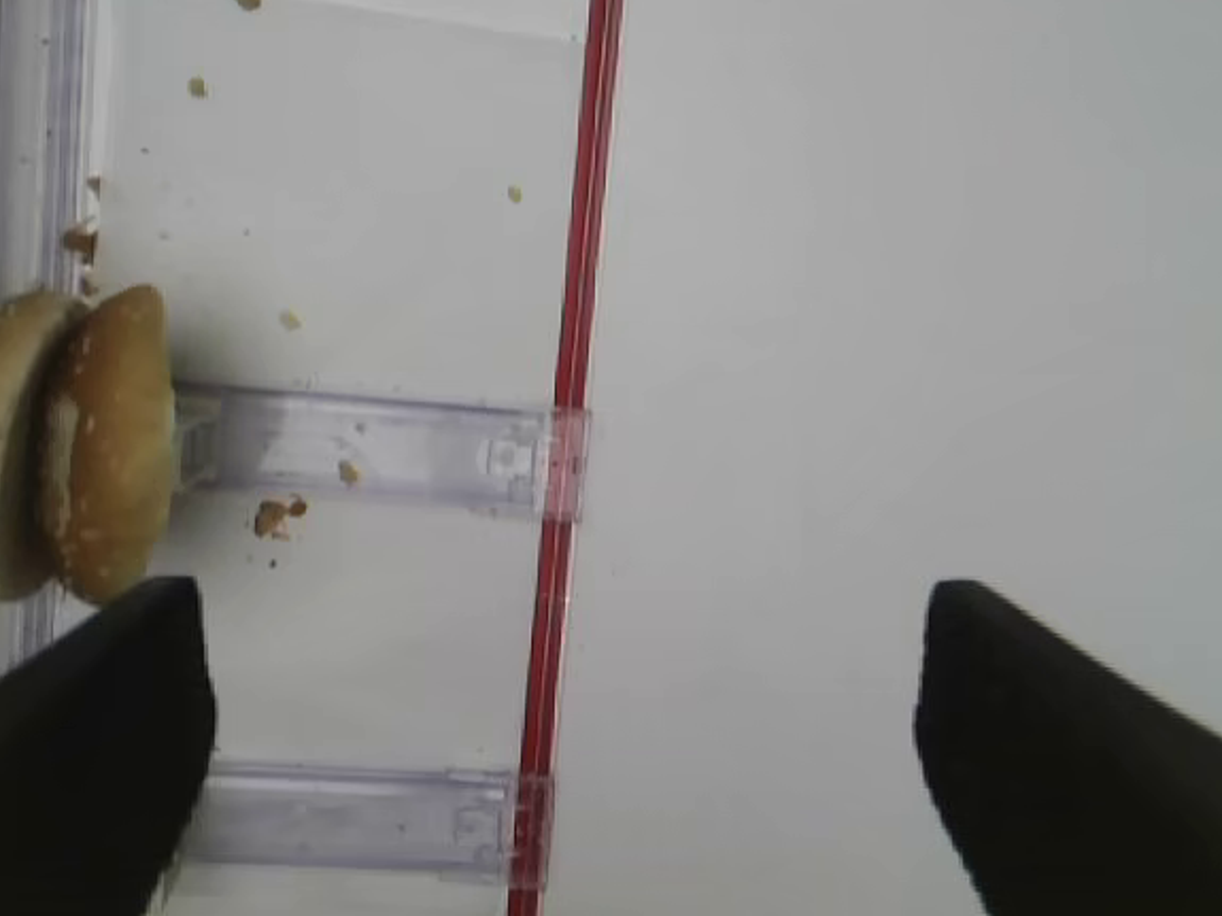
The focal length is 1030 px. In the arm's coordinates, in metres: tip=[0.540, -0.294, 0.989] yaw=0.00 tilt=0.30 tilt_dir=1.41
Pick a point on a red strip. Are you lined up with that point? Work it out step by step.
Red strip: pixel (576, 372)
Where the gripper would land: (525, 418)
Error right in the picture ≈ 0.017 m
Error up in the picture ≈ 0.015 m
Picture right, in the arm's axes = (cos(yaw), sin(yaw)) = (cos(0.00), sin(0.00)) = (1.000, 0.000)
Picture up, in the arm's axes = (-sin(yaw), cos(yaw)) = (0.000, 1.000)
Move = error right * picture right + error up * picture up = 0.017 * (1.000, 0.000) + 0.015 * (0.000, 1.000) = (0.017, 0.015) m
Goal = tip + move = (0.540, -0.294) + (0.017, 0.015) = (0.557, -0.279) m
Length of the move = sqrt(0.017^2 + 0.015^2) = 0.023 m
Lined up (within 0.02 m)? 0.023 >= 0.02, so no
